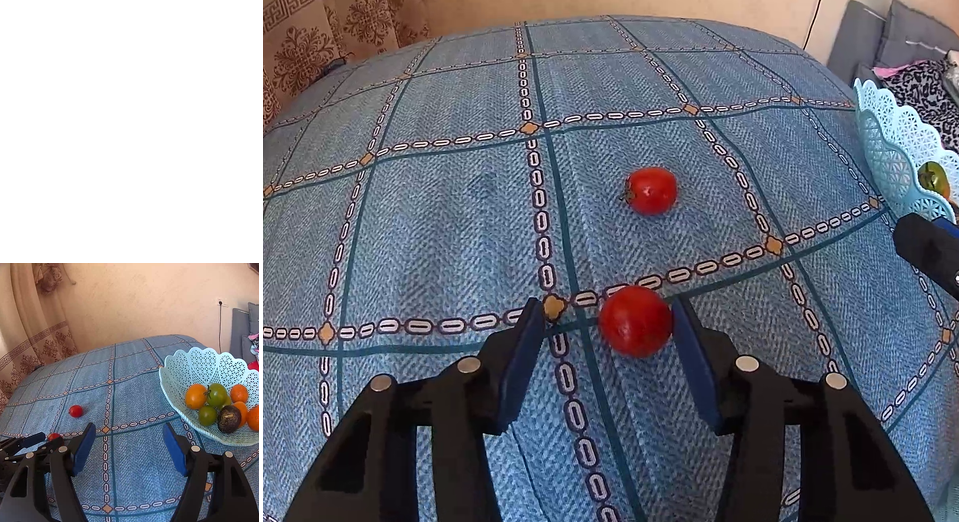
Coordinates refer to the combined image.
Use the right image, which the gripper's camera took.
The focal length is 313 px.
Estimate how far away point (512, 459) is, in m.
0.09
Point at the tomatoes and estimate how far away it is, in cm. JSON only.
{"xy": [650, 190], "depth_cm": 15.7}
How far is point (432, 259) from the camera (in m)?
0.14
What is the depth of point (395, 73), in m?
0.25
